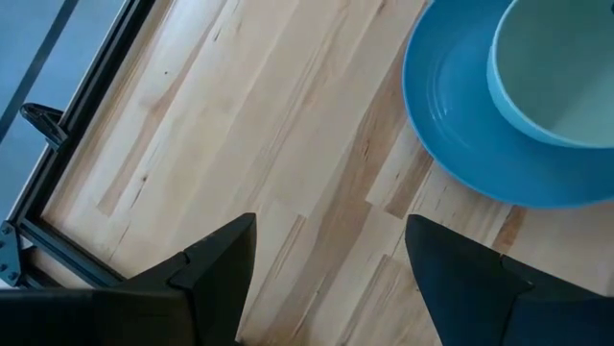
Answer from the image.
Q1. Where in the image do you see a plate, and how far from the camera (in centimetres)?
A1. (451, 126), 32 cm

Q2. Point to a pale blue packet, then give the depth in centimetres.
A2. There isn't a pale blue packet in this view.

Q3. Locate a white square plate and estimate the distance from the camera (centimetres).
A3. This image doesn't seem to have a white square plate in it.

